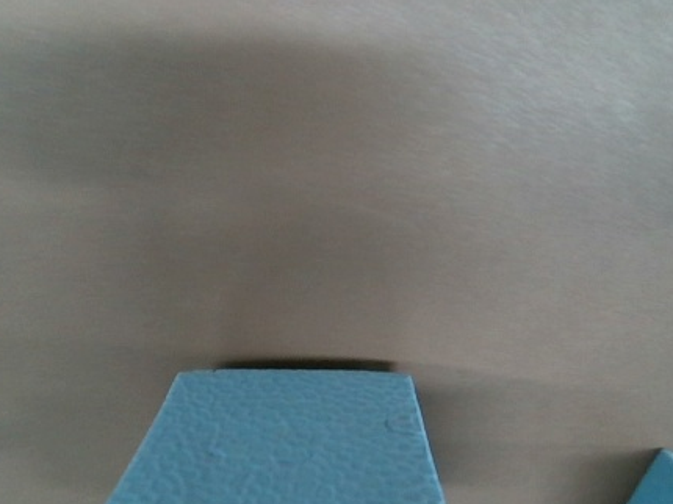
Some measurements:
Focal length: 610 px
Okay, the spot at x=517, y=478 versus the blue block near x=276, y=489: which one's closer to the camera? It's the blue block near x=276, y=489.
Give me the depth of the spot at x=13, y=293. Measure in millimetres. Looks like 157 millimetres.
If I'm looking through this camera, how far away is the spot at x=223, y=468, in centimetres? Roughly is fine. Its depth is about 11 centimetres.
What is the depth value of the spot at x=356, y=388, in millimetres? Approximately 139 millimetres.
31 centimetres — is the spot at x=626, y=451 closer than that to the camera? yes
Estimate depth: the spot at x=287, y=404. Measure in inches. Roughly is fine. Around 5 inches.
